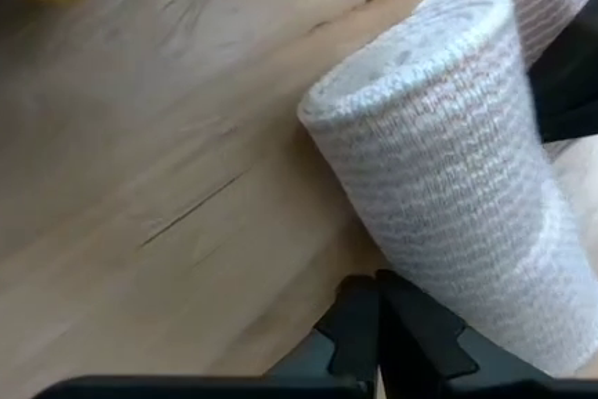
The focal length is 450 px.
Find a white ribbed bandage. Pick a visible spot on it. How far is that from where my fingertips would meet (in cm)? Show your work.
Where the fingertips would meet: at (378, 291), depth ~ 11.0 cm
White ribbed bandage: at (415, 113), depth ~ 8.0 cm
Forward = object depth - fingertip depth = 8.0 - 11.0 = -3.0 cm
Right of the fingertips ~ 0.4 cm
Down from the fingertips ~ -3.7 cm
Straight-line distance = sqrt(forward**2 + right**2 + down**2) = sqrt((-3.0)**2 + 0.4**2 + (-3.7)**2) = 4.8 cm
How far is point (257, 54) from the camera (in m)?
0.092
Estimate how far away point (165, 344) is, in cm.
8.6
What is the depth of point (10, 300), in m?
0.071
